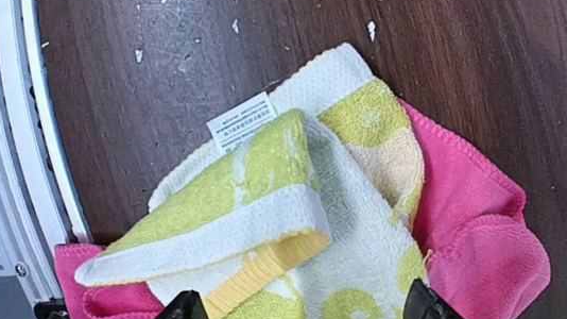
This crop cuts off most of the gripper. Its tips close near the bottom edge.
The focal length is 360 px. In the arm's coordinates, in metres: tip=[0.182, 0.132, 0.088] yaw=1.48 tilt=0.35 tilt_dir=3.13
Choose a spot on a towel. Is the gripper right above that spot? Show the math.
Towel: at (487, 264)
Going straight down, the gripper lands at: (308, 260)
Error right in the image ≈ 0.090 m
Error up in the image ≈ -0.025 m
Image right, in the arm's axes = (cos(yaw), sin(yaw)) = (cos(1.48), sin(1.48)) = (0.091, 0.996)
Image up, in the arm's axes = (-sin(yaw), cos(yaw)) = (-0.996, 0.091)
Move = error right × image right + error up × image up = 0.090 × (0.091, 0.996) + (-0.025) × (-0.996, 0.091) = (0.033, 0.087) m
Target = tip + move = (0.182, 0.132) + (0.033, 0.087) = (0.215, 0.219) m
Length of the move = √(0.033² + 0.087²) = 0.093 m
Lined up (within 0.02 m)? 0.093 ≥ 0.02, so no
